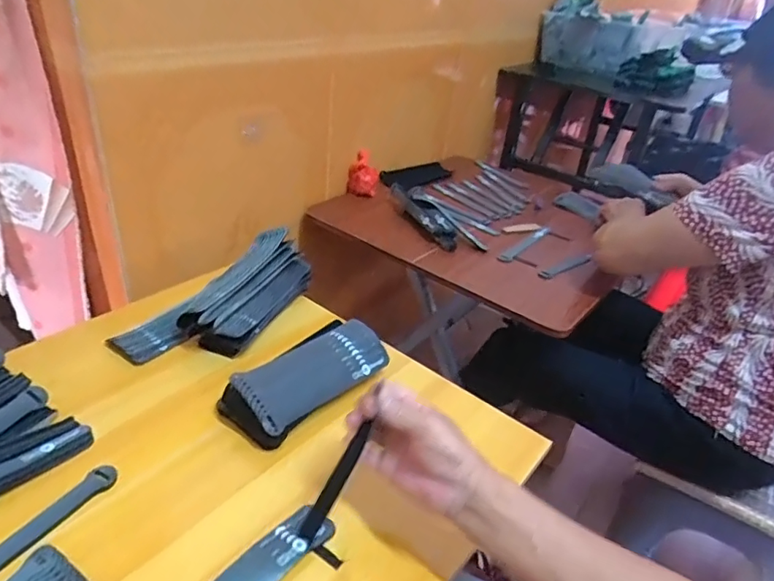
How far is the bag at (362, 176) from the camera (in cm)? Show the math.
Edge pixels: (364, 149), (359, 196)
Actual span ~ 10.3 cm
Apparent span = sqrt((364 - 359)**2 + (196 - 149)**2) = 47 px
Focal length ~ 530 px
Distance from the camera = focal length * actual span / apparent span = 530 * 10.3 / 47 = 116.1 cm
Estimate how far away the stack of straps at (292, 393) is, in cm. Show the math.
Edge pixels: (235, 425), (368, 326)
Actual span ~ 20.4 cm
Apparent span = sqrt((368 - 235)**2 + (425 - 326)**2) = 166 px
Distance from the camera = focal length * actual span / apparent span = 530 * 20.4 / 166 = 65.1 cm
